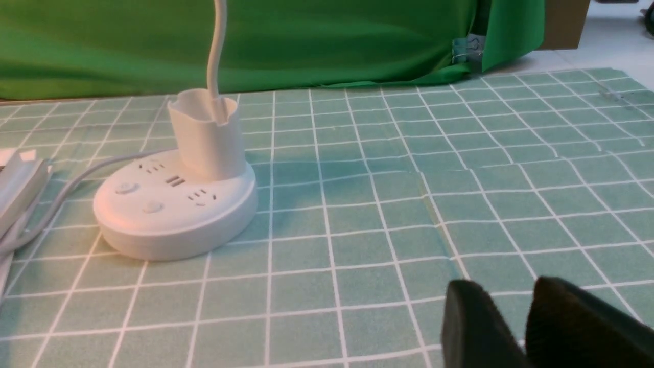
How far is the spot at pixel (180, 273) from me, looking through this camera?
=> 34.7 cm.
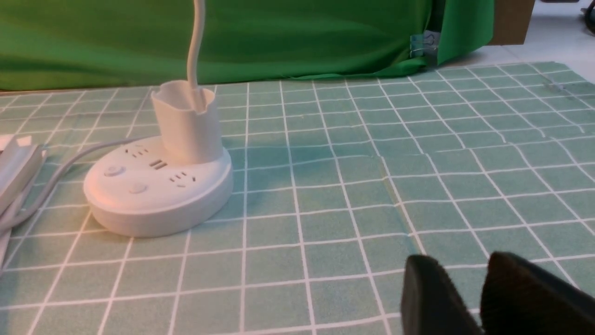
How far is the spot at pixel (330, 220) from me, looking through this camera?
=> 36.8 cm.
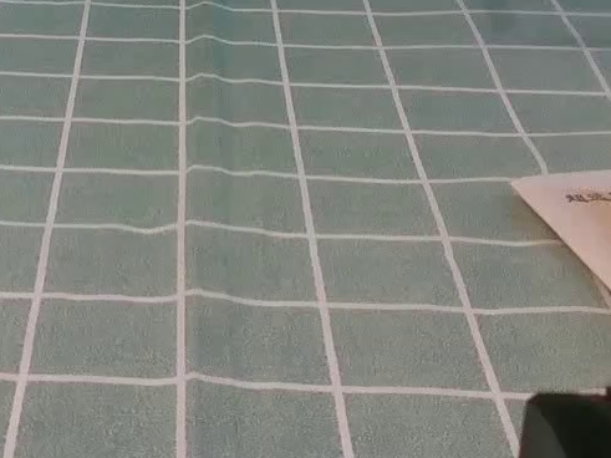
How far is the spot at pixel (75, 308) from me, looking through this camera?
=> 37.9 cm.
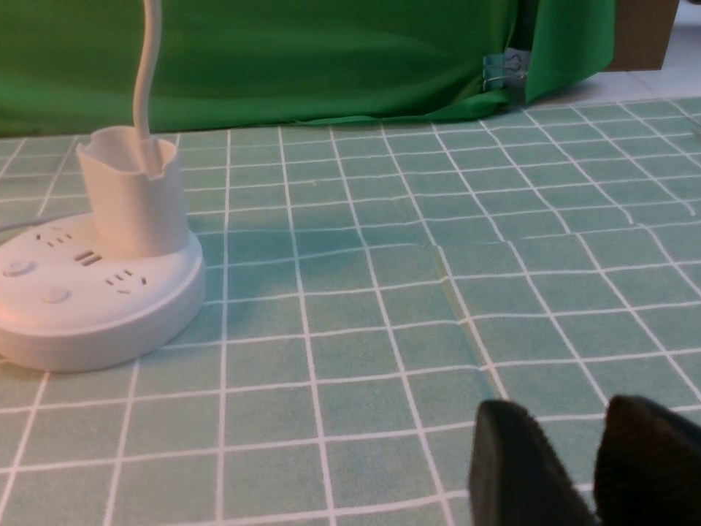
How far is the spot at pixel (63, 473) from me, looking through this camera?
=> 29.6 cm.
